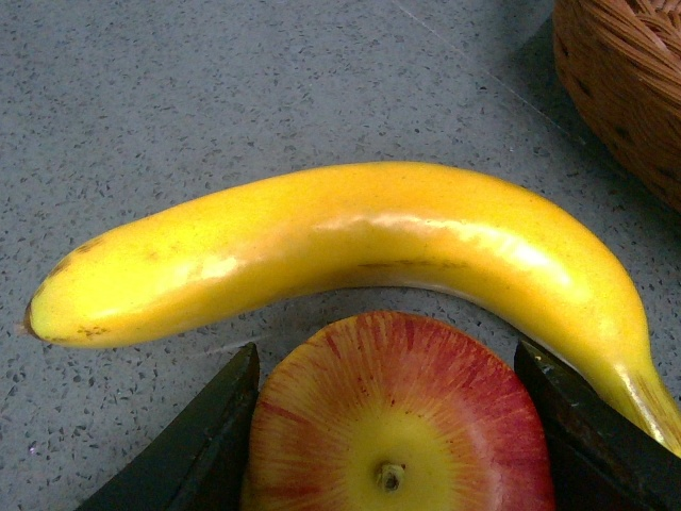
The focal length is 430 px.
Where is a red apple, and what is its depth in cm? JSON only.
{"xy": [396, 422], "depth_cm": 7.5}
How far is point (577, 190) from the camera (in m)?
0.171
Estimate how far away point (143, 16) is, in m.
0.215
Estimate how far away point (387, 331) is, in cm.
8.2
